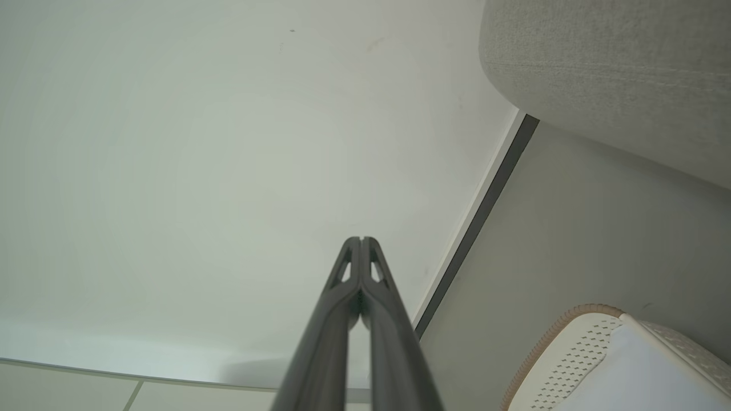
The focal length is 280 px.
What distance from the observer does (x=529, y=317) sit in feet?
2.01

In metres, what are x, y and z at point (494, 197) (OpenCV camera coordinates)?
(0.360, -0.083, 0.775)

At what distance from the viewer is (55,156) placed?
608mm

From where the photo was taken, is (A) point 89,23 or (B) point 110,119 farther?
(B) point 110,119

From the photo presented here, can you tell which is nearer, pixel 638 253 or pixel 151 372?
pixel 638 253

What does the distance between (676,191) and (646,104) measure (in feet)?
1.13

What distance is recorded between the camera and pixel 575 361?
1.365 feet

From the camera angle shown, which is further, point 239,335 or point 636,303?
point 239,335

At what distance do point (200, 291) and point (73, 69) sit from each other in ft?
2.05

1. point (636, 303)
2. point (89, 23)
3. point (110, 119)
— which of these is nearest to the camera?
point (636, 303)

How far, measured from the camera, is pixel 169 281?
83.0 centimetres

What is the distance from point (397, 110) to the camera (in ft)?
2.09

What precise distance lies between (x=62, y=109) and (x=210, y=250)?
1.457ft

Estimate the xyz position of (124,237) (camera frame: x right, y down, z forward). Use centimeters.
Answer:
(-64.9, 2.6, 73.6)

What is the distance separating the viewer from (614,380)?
0.38 m

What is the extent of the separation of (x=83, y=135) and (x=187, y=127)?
0.23 meters

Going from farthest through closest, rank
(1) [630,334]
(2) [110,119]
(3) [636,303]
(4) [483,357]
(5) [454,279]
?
(5) [454,279] → (4) [483,357] → (2) [110,119] → (3) [636,303] → (1) [630,334]

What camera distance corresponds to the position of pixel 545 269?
1.953 feet

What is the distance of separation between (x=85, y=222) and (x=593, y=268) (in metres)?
1.17

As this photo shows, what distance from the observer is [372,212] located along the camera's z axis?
2.524 ft

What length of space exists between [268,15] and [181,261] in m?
0.67

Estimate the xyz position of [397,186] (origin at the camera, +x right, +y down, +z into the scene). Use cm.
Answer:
(8.6, -10.7, 73.7)

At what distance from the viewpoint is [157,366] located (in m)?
1.03
